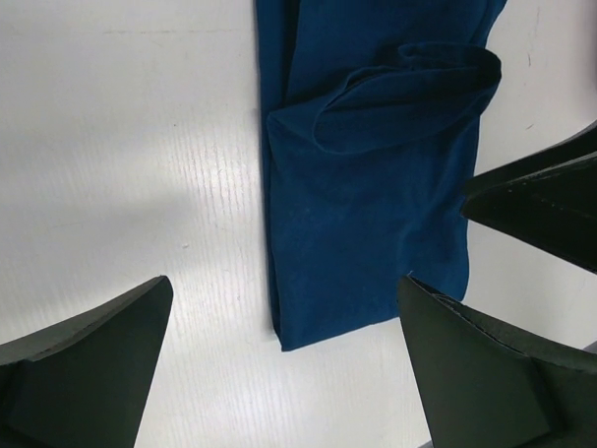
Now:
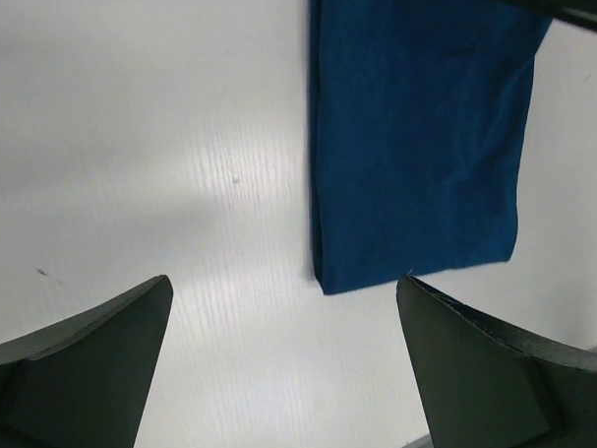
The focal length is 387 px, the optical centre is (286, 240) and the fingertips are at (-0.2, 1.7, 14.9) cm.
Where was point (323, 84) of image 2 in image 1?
[274, 155]
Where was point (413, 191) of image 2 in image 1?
[367, 245]
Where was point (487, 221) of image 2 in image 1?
[439, 266]
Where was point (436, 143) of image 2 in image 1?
[387, 198]
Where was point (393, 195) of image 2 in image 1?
[348, 251]
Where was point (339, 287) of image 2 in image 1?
[297, 342]
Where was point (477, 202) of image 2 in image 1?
[429, 250]
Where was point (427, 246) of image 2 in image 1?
[381, 296]
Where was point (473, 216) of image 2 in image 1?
[426, 263]
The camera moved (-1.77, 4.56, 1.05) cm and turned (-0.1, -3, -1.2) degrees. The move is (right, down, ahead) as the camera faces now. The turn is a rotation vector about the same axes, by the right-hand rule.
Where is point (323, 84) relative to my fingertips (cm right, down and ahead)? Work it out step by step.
Match in image 1: (274, 155)
Lens distortion: small
With the camera's turn undone = (274, 155) rotated by (0.1, 3, 1.2) degrees = (296, 154)
Disparity in y = 154 - 84 = 70 px
Pixels from centre = 154 - 240 = -86 px
Depth = (focal length * move down - pixels from centre * move ahead) / disparity = (387 * 4.56 - (-86) * 1.05) / 70 = (1764.72 - (-90.3)) / 70 = 1855.02 / 70 = 26.5 cm
Right of the camera = (x - centre x) * depth / focal length = (323 - 286) * 26.5 / 387 = 2.5 cm
Down from the camera = (y - centre y) * depth / focal length = (84 - 240) * 26.5 / 387 = -10.7 cm
From the fingertips = (right, down, depth) - fingertips = (2.5, -10.7, 26.5) - (-0.2, 1.7, 14.9) = (2.7, -12.4, 11.6) cm
Between the fingers? no
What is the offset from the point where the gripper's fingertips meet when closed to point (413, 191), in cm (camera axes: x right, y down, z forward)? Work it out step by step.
Match in image 1: (367, 245)
Lens distortion: small
With the camera's turn undone = (367, 245) rotated by (0.1, 3, 1.2) degrees = (388, 246)
Disparity in y = 246 - 191 = 55 px
Pixels from centre = 246 - 240 = 6 px
Depth = (focal length * move down - pixels from centre * move ahead) / disparity = (387 * 4.56 - 6 * 1.05) / 55 = (1764.72 - 6.3) / 55 = 1758.42 / 55 = 32.0 cm
Right of the camera = (x - centre x) * depth / focal length = (413 - 286) * 32.0 / 387 = 10.5 cm
Down from the camera = (y - centre y) * depth / focal length = (191 - 240) * 32.0 / 387 = -4.1 cm
From the fingertips = (right, down, depth) - fingertips = (10.5, -4.1, 32.0) - (-0.2, 1.7, 14.9) = (10.7, -5.8, 17.1) cm
Between the fingers? no
